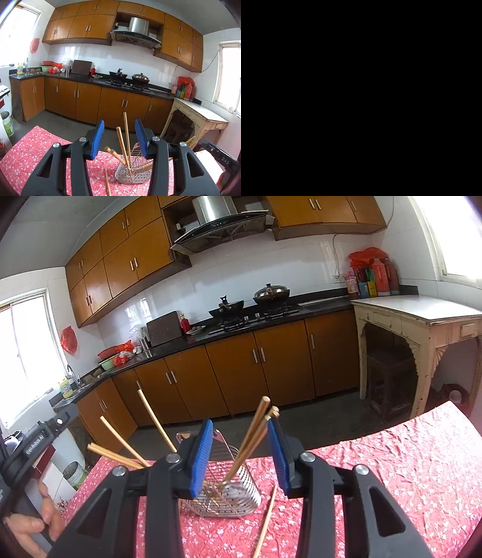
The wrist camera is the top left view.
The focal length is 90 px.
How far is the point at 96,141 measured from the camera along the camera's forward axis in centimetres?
8.0

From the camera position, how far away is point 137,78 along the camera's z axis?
56.97 inches

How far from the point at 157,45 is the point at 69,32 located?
1.628m

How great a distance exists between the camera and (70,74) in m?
1.588

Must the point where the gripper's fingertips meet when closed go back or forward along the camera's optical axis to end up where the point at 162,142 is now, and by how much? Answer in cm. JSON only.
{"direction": "back", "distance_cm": 6.1}

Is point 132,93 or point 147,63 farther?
point 147,63

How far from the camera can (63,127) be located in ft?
3.973

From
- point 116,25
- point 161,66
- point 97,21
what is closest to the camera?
point 97,21

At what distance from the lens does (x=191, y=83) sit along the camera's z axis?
1.527 m

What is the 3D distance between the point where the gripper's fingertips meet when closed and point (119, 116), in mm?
1304

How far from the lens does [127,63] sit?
1.713 meters

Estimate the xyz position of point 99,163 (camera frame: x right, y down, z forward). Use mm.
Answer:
(-85, 262, 302)

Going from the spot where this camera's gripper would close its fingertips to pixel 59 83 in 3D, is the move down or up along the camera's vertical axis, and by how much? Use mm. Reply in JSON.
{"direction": "up", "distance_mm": 275}

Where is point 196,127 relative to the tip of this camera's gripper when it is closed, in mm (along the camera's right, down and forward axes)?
(794, 276, 557)

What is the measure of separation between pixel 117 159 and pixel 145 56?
179.6cm

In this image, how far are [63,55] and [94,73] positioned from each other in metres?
0.919

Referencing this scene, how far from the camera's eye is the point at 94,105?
1.360m

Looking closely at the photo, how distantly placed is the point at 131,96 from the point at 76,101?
0.846m

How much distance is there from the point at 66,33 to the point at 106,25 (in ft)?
2.535

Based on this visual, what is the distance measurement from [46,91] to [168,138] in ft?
7.333

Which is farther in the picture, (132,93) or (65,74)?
(65,74)

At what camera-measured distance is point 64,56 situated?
165.8cm

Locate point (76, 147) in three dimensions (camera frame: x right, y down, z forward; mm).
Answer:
(-37, 42, 65)

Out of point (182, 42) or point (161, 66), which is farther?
point (161, 66)

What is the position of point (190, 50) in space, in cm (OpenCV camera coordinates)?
(138.0, -93.2, 125.6)

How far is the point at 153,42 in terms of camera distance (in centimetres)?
123.9

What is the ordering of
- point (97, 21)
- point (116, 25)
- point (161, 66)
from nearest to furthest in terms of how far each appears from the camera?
point (97, 21) → point (116, 25) → point (161, 66)
